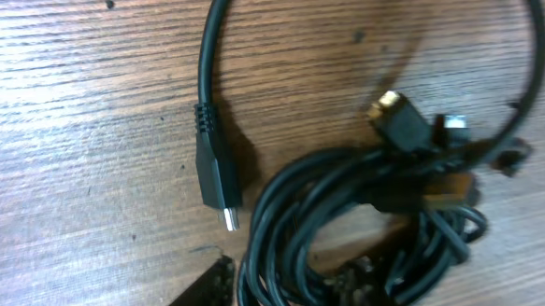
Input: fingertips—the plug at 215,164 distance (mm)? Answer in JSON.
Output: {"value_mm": 53}
